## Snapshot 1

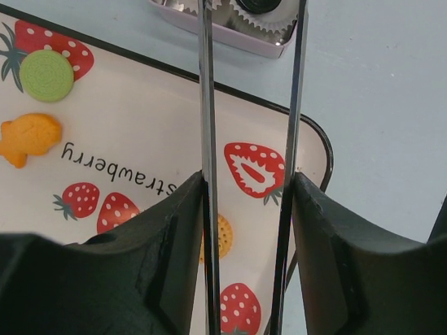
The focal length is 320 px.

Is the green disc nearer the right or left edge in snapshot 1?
Left
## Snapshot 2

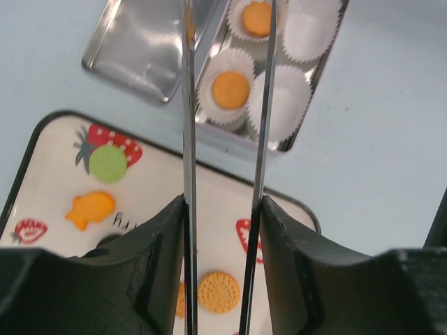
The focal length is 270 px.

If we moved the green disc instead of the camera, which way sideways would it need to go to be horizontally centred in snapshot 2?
Right
